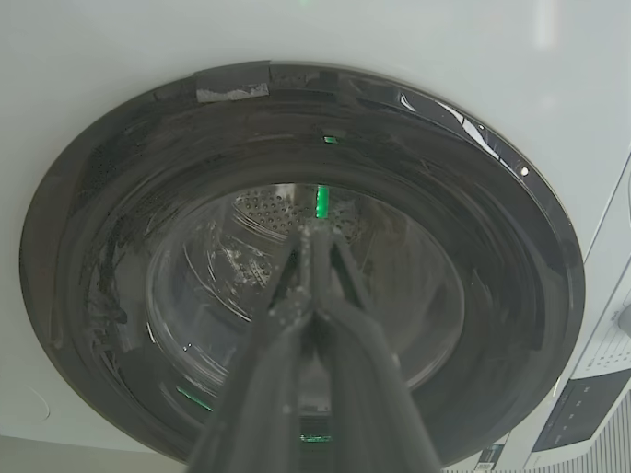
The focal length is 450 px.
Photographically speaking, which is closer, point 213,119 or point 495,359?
point 213,119

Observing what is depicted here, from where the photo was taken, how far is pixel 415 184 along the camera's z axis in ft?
1.055

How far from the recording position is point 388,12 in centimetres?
27.8

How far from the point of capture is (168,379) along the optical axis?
1.580 feet

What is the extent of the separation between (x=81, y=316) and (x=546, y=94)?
1.400 ft

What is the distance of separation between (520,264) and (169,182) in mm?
277

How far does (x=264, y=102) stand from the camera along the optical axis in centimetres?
28.8

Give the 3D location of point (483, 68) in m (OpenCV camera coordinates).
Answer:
(0.112, -0.112, 0.292)

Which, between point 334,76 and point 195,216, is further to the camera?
point 195,216

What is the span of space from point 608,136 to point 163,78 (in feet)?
1.081

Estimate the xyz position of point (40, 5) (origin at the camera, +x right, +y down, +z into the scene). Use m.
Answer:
(-0.191, -0.161, 0.302)

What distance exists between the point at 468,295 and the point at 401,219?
89mm

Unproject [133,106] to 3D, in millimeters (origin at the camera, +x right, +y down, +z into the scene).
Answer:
(-124, -89, 304)

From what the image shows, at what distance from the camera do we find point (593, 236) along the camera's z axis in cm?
38.3

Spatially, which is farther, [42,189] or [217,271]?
[217,271]

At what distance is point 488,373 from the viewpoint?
0.430 metres

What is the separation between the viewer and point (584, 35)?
278 millimetres

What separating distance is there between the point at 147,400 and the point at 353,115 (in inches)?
14.81

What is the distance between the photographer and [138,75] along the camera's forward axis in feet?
1.052

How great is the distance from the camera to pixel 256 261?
0.469 metres

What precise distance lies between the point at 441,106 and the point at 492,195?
7.4 centimetres
